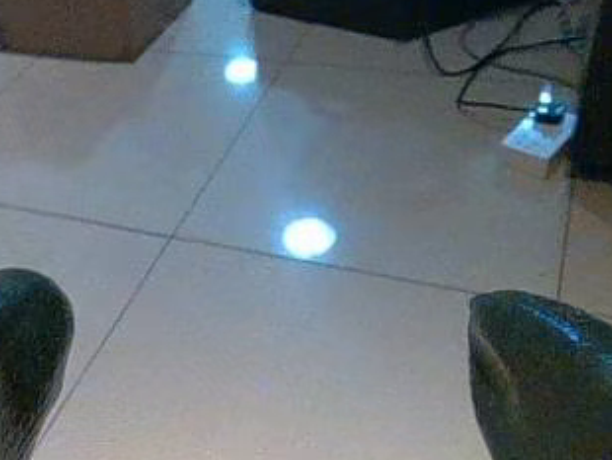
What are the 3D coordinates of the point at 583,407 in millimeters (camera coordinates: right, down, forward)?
(26, 17, 79)

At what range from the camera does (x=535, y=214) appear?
1.150 meters

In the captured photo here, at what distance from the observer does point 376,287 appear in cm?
106.0

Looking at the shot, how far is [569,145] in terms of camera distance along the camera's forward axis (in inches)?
47.96

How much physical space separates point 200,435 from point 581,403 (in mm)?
865

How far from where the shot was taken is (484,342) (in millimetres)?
102

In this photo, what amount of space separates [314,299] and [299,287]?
30 millimetres

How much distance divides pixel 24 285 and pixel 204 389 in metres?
0.880

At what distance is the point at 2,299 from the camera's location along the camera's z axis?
87 mm

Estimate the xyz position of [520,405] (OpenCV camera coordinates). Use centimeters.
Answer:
(2.3, 2.0, 9.2)

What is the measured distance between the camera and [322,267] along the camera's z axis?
109.2cm

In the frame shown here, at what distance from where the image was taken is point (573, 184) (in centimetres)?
118.9

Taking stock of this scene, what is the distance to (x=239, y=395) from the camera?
0.943 m

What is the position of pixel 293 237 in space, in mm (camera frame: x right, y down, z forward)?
(-20, 12, 1137)

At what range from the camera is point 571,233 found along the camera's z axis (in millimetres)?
1120
